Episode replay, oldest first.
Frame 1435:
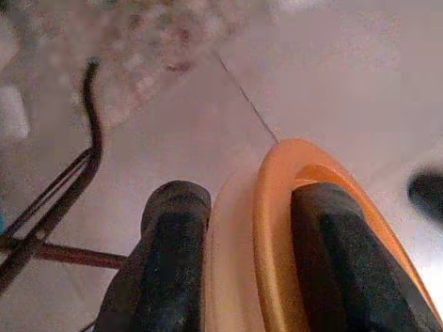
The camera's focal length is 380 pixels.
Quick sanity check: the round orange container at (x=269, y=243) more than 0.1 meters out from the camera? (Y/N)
N
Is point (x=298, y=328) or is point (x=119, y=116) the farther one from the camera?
point (x=119, y=116)
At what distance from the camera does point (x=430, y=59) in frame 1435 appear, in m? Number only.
0.562
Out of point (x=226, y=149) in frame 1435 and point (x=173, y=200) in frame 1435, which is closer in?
point (x=173, y=200) in frame 1435
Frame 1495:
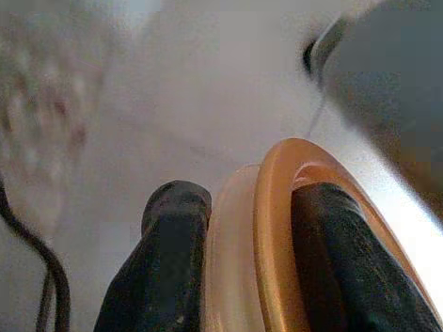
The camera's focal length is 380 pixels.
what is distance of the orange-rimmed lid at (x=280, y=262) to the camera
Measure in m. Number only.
0.071
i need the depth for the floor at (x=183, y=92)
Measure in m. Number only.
0.573
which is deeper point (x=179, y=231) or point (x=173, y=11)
point (x=173, y=11)
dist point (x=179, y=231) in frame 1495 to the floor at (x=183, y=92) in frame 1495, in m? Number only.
0.519
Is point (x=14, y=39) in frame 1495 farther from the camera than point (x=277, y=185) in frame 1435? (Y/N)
Y
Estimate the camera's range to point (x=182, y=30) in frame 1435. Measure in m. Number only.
0.649
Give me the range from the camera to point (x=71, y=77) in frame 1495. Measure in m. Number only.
0.574
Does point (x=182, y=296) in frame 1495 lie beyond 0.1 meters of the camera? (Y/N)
N
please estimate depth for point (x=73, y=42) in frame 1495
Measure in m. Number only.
0.547
